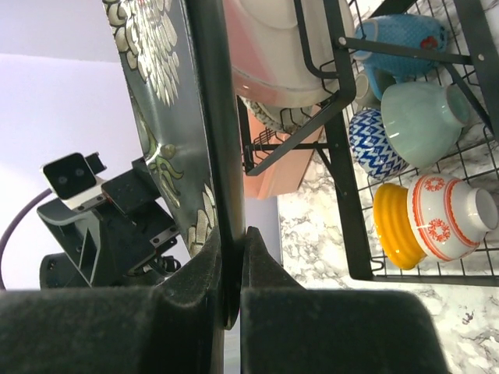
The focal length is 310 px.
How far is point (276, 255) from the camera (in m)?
1.031
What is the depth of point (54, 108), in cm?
85.2
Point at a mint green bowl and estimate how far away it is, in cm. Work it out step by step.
Location: (425, 114)
Edges: (425, 82), (425, 167)
Apparent span = 167 - 82 = 85 px
Real span ≈ 10.5 cm
Depth = focal length * real span / apparent span = 310 * 10.5 / 85 = 38.3 cm
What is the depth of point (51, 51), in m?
0.830
